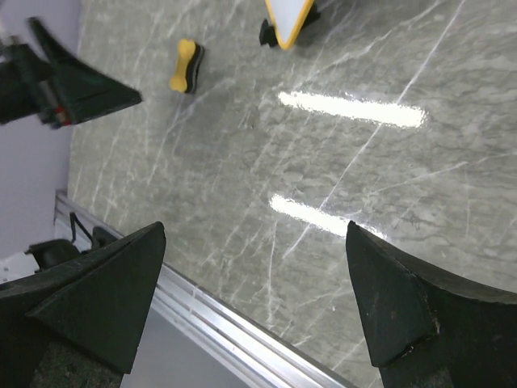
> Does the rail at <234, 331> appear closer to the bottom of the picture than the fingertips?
Yes.
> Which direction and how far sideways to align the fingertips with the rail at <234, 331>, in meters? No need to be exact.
Roughly 0.04m to the left.
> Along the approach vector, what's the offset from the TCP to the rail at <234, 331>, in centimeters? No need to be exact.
Close to 6cm.
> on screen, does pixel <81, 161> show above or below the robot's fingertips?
Pixel <81, 161> appears above the robot's fingertips in the picture.
